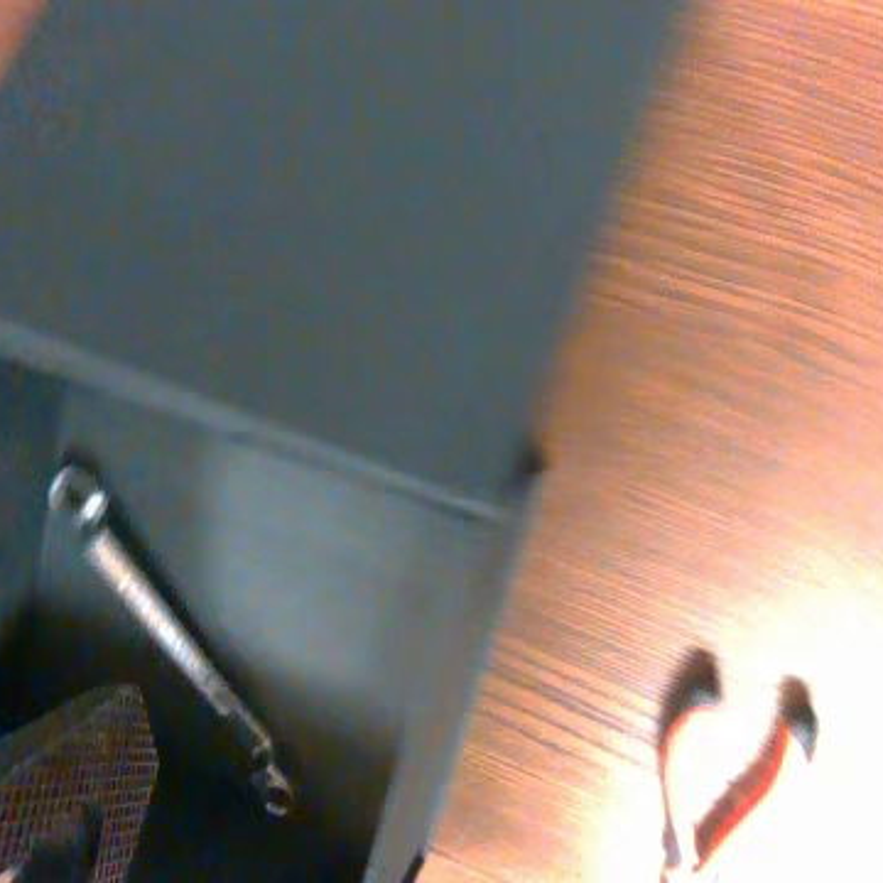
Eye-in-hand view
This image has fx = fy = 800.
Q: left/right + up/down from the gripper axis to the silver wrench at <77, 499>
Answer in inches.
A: Left 7.6 in; down 3.5 in
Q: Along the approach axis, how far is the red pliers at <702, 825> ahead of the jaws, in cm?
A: 14.3 cm
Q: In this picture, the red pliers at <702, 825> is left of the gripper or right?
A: Right
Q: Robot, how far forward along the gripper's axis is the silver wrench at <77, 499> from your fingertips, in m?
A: 0.216 m
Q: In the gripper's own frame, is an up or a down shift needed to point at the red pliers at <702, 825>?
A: Down
